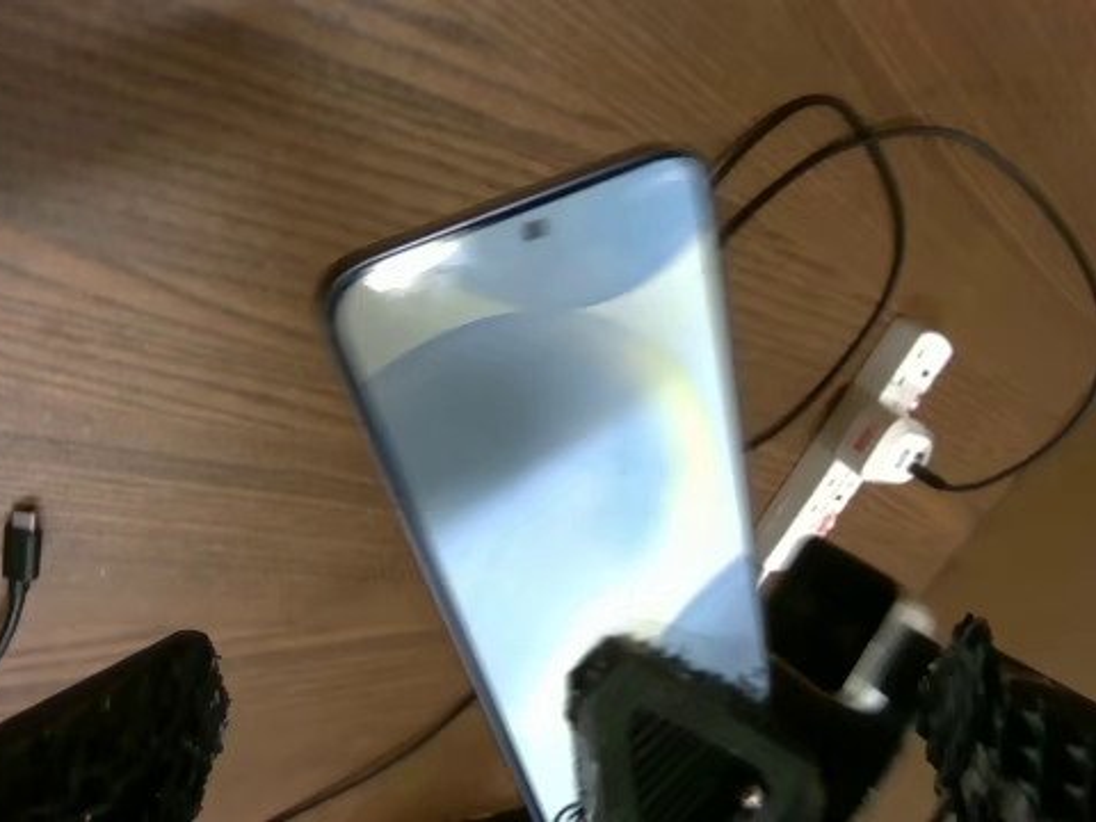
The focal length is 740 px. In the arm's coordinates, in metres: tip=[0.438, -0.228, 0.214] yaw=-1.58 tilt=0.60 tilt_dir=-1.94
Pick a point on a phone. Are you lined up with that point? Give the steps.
Phone: at (528, 327)
Going straight down, the gripper lands at: (439, 472)
Error right in the picture ≈ 0.020 m
Error up in the picture ≈ 0.020 m
Picture right, in the arm's axes = (cos(yaw), sin(yaw)) = (cos(-1.58), sin(-1.58)) = (-0.009, -1.000)
Picture up, in the arm's axes = (-sin(yaw), cos(yaw)) = (1.000, -0.009)
Move = error right × picture right + error up × picture up = 0.020 × (-0.009, -1.000) + 0.020 × (1.000, -0.009) = (0.020, -0.020) m
New position = tip + move = (0.438, -0.228) + (0.020, -0.020) = (0.458, -0.248) m
Length of the move = √(0.020² + (-0.020)²) = 0.028 m
Lined up (within 0.02 m)? 0.028 ≥ 0.02, so no
